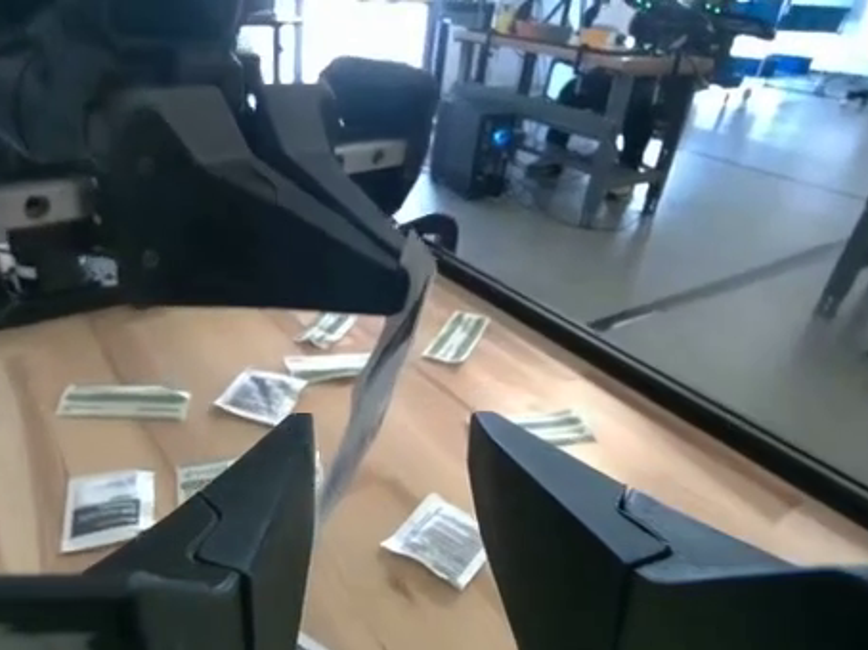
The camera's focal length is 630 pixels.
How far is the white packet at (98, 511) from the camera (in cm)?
35.1
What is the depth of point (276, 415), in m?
0.44
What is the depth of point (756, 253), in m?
3.15
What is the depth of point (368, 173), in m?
0.23
